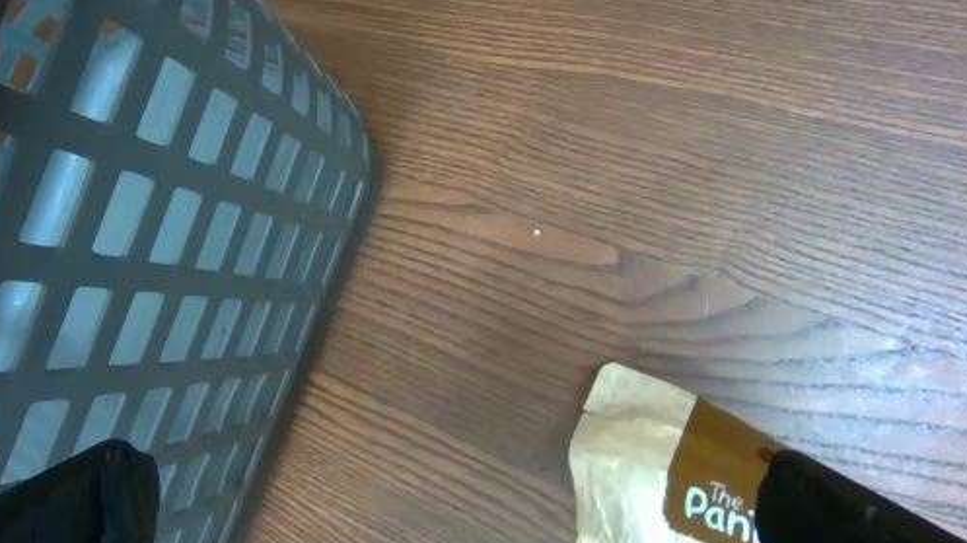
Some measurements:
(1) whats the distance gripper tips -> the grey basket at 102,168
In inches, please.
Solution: 5.4 inches
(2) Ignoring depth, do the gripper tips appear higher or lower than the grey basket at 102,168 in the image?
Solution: lower
